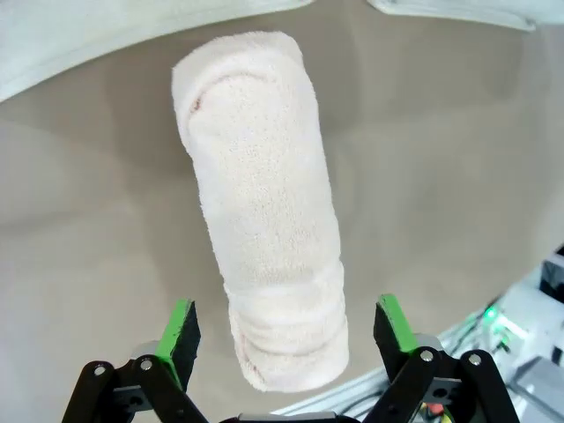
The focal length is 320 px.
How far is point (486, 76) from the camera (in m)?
0.254
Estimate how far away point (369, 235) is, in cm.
24.4
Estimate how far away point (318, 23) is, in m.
0.199
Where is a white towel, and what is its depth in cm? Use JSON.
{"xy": [245, 103], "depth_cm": 12.8}
